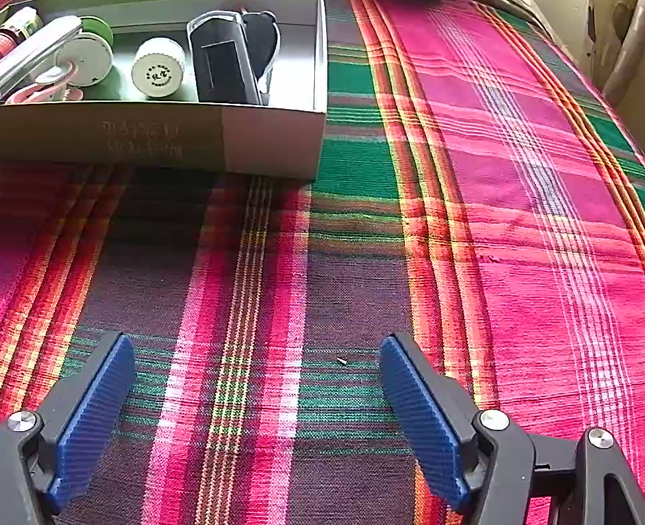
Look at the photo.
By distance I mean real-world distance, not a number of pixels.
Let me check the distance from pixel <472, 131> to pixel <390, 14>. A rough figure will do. Approx. 0.16 meters
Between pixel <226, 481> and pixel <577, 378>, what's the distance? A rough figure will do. Approx. 0.13 meters
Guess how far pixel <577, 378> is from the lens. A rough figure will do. Approx. 0.13 meters
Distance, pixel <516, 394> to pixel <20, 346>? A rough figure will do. Approx. 0.17 meters
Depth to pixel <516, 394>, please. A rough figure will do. Approx. 0.12 meters
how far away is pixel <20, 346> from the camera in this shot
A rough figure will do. Approx. 0.11 meters
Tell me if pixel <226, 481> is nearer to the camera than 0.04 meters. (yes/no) No
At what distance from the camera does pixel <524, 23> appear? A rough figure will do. Approx. 0.35 meters
